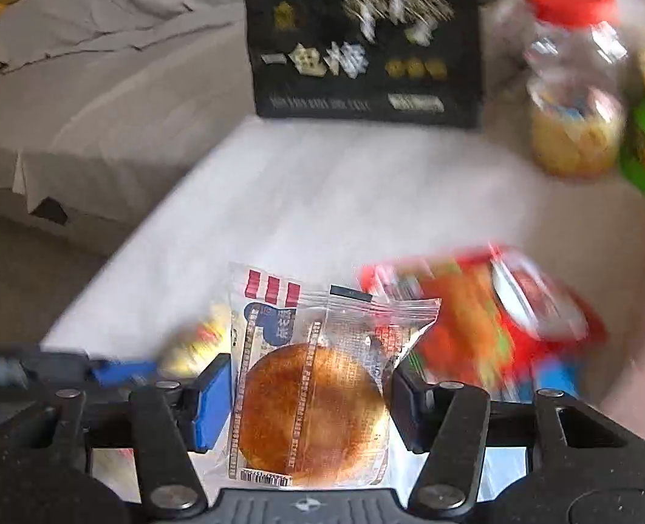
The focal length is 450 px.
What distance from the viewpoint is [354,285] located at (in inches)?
11.90

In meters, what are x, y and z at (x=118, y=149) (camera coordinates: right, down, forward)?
(-0.352, -0.195, 0.717)

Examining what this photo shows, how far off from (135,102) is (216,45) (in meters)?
0.223

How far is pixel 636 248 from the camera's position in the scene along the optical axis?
0.269 meters

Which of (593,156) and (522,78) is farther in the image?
(522,78)

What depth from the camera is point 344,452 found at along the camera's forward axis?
0.114 meters

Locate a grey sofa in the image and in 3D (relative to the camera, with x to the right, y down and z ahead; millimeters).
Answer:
(58, 90), at (-721, -472, 1032)

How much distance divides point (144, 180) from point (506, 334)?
660 millimetres

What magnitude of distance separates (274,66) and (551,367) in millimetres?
379

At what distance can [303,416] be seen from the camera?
4.55 inches

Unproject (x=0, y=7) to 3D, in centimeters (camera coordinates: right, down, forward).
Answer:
(-139.2, -110.9, 137.2)

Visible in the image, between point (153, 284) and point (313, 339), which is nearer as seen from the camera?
point (313, 339)

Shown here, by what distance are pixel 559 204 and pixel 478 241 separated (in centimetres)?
7.8

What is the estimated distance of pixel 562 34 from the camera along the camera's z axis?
0.887 feet

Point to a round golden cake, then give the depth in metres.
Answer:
(311, 399), 0.117 metres

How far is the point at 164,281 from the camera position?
1.125 ft

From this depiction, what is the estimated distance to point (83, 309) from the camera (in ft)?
1.118

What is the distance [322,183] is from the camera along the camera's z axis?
1.258ft

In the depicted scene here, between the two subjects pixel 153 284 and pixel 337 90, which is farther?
pixel 337 90
